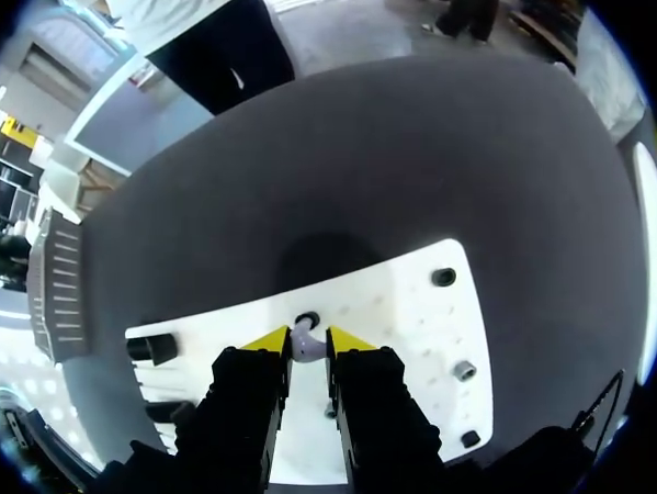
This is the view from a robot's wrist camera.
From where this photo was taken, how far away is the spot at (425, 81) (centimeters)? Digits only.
15.1
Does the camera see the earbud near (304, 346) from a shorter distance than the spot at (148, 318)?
Yes.
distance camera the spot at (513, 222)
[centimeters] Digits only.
12.1
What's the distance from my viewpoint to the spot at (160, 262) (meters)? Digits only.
0.166
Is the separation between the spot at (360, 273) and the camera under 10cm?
No.
